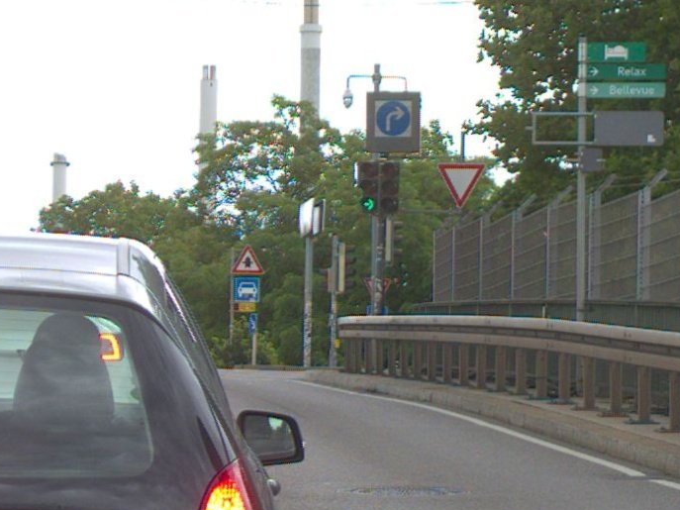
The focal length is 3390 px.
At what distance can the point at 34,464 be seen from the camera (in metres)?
7.01

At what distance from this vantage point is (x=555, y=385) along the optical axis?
3556 centimetres

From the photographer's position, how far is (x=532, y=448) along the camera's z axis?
27794mm

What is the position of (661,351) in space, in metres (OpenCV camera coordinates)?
(2.72, 0.81, 28.95)

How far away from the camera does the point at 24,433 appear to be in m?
7.59

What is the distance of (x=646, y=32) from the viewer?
1668 inches

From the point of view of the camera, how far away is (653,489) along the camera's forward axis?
22.7 m

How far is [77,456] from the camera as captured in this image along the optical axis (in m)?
7.34

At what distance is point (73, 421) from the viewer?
7.75 meters

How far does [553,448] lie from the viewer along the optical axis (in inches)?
1095

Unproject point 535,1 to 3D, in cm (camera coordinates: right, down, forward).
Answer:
(248, -319, 4341)
